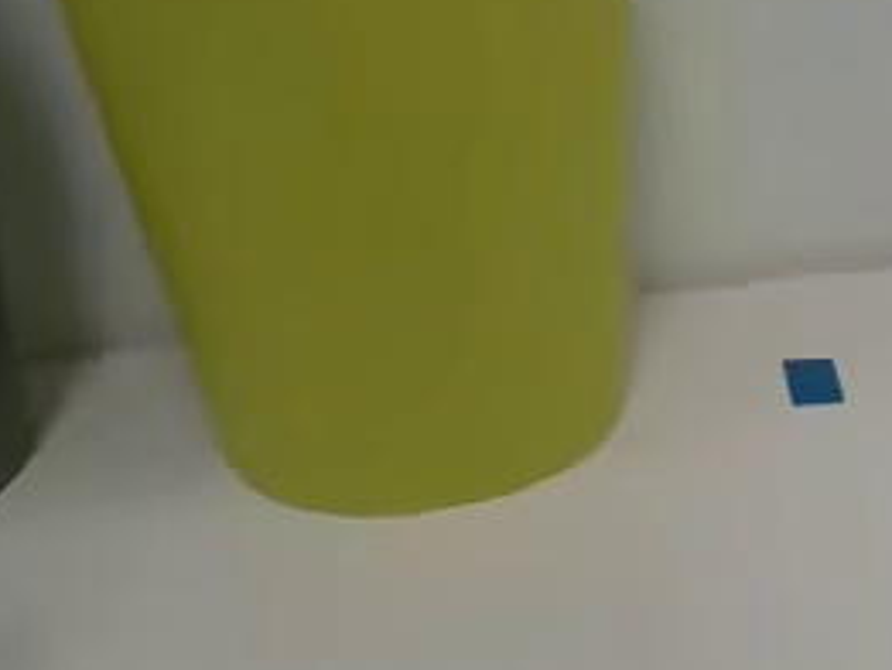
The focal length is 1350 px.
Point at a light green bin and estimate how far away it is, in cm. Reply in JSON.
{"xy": [357, 97], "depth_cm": 37.7}
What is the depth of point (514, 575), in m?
0.41
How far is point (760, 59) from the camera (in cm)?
54.6
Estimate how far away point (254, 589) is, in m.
0.43
